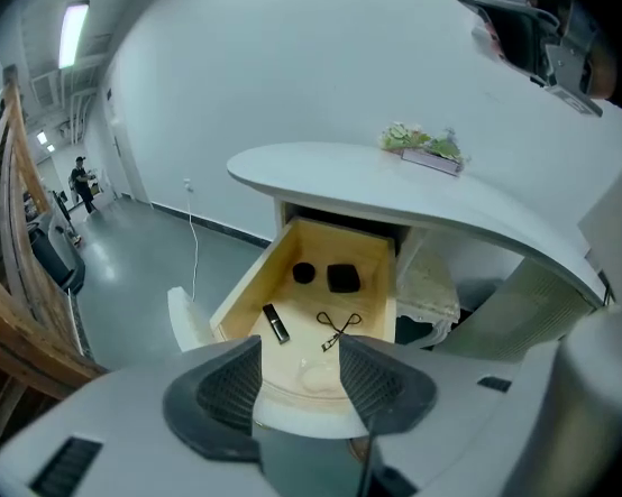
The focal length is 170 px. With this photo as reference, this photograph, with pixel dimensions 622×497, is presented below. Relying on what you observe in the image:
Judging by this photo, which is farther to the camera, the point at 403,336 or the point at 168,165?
the point at 168,165

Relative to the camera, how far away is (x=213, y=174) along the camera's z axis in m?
1.020

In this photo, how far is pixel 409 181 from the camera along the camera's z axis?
24.4cm

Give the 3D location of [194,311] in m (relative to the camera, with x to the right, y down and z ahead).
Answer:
(-0.118, 0.064, 0.143)

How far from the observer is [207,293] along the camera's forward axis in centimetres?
92.6

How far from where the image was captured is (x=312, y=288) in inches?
14.00

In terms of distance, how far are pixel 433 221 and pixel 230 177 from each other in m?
1.137

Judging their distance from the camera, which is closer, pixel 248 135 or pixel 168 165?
pixel 248 135

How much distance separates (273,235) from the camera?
112.5 centimetres

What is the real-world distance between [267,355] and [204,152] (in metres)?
1.266

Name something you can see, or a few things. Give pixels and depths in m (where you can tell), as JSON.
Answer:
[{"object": "tube", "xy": [276, 323], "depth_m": 0.284}, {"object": "eyelash curler", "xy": [338, 331]}]

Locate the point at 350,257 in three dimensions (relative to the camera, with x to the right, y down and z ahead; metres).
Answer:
(0.093, 0.021, 0.390)

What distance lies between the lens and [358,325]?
29.3cm

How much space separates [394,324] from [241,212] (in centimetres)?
115.9

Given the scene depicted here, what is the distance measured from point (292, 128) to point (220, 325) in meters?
0.812

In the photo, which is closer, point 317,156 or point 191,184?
point 317,156

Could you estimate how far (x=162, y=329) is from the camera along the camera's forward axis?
715 mm

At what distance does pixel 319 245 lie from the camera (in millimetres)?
399
